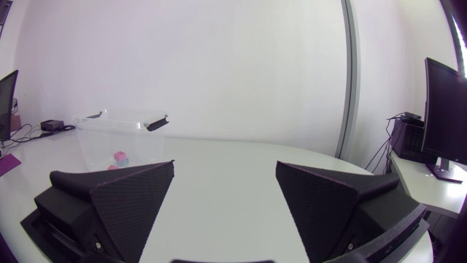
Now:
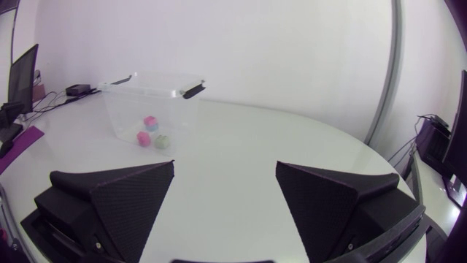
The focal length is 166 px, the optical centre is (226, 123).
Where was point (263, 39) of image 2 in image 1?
[223, 73]
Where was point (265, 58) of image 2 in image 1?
[226, 92]
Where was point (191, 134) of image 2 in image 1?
hidden
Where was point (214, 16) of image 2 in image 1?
[178, 54]
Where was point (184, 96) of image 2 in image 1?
[148, 128]
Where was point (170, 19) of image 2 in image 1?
[137, 58]
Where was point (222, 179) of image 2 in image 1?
[191, 206]
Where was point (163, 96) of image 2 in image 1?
[130, 129]
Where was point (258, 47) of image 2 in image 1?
[219, 82]
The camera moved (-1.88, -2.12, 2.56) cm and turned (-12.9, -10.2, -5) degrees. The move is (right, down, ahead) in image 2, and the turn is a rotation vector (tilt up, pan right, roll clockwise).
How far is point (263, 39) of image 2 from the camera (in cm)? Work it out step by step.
Match in image 1: (223, 73)
Lens distortion: too large to triangulate
Depth by eye ~ 64.1 cm
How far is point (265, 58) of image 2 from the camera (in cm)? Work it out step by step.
Match in image 1: (226, 92)
Lens distortion: small
Corrected for the turn = (226, 92) rotated by (12.9, 10.2, 5) degrees = (262, 51)
Disparity in y = 51 - 58 = -7 px, too small to triangulate
Depth by eye ~ 67.9 cm
